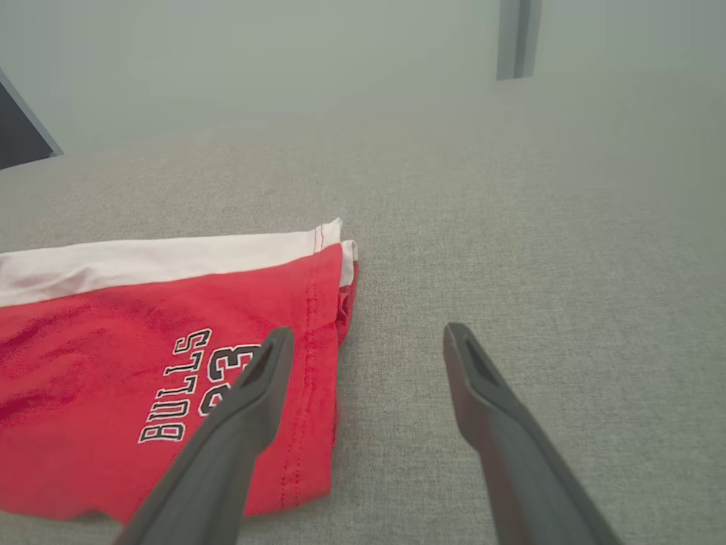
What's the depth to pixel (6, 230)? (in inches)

13.8 in.

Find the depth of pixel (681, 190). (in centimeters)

24.0 cm.

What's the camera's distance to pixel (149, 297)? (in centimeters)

21.1 cm.

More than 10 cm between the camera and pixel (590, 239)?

Yep.

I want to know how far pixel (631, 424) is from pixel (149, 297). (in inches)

9.8 in.

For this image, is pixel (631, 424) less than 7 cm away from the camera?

Nope.

